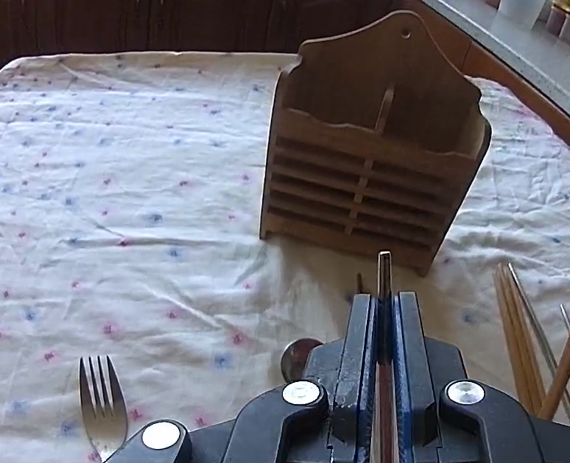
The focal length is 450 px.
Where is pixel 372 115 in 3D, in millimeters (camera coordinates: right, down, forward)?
(66, -89, 338)

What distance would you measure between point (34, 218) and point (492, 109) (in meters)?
0.616

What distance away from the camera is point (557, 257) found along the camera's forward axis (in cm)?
39.6

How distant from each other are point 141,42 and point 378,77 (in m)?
1.086

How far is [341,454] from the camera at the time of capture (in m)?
0.067

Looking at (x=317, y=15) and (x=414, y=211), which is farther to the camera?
(x=317, y=15)

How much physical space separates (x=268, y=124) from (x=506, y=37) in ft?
2.134

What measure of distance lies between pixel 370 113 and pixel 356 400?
29.3 centimetres

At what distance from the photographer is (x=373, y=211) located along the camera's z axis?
1.075 ft

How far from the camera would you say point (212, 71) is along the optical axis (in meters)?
0.545

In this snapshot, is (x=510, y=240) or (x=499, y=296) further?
(x=510, y=240)

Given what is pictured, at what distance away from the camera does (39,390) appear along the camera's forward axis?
240mm

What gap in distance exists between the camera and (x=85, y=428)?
0.759 ft

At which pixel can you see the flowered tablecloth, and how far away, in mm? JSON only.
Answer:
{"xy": [107, 223], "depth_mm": 351}

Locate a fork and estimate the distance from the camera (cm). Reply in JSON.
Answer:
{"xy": [101, 403], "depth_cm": 24.3}

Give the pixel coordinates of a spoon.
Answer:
(298, 359)

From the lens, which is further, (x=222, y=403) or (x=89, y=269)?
(x=89, y=269)

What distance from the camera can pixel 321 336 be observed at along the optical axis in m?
0.304

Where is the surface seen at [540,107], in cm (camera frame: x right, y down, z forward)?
(45.2, -21.9, 69.8)

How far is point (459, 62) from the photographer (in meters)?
0.928

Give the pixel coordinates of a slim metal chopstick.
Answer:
[384,414]
